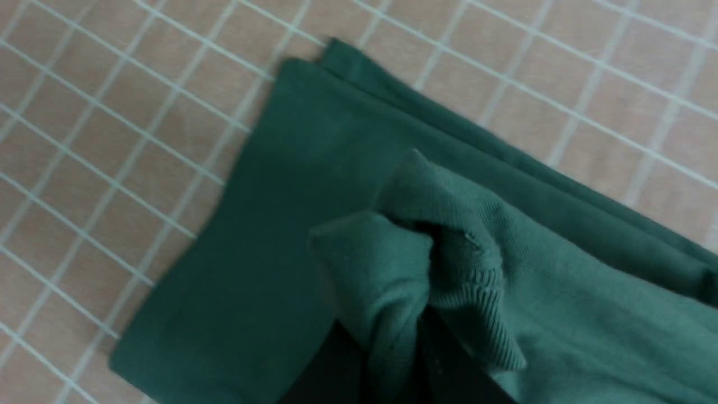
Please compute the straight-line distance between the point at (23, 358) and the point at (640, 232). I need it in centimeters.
39.1 cm
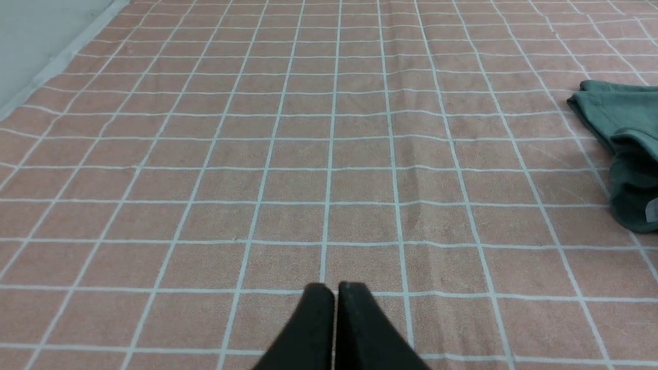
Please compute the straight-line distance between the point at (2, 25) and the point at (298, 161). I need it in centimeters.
51.6 cm
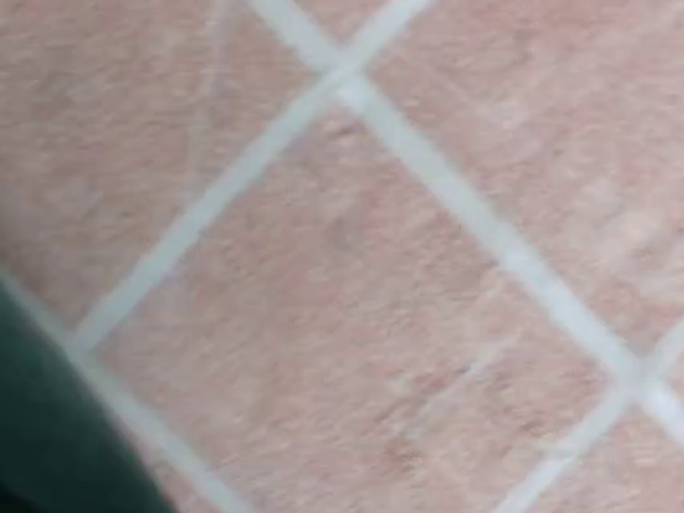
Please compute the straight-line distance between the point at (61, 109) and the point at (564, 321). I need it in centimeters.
5.7 cm
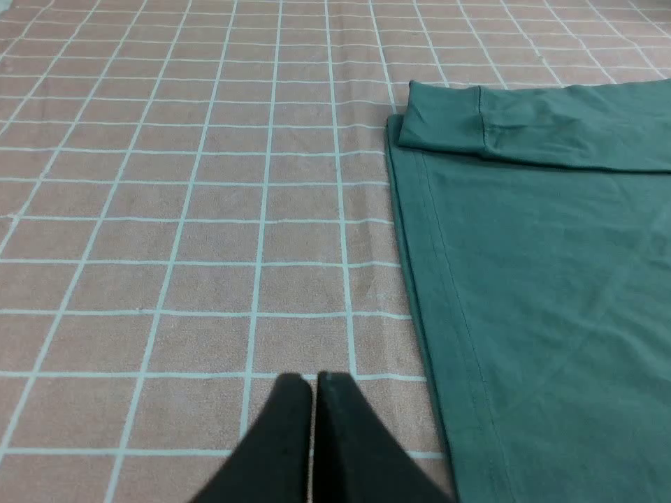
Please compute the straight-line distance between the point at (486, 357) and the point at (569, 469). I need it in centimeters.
6.2 cm
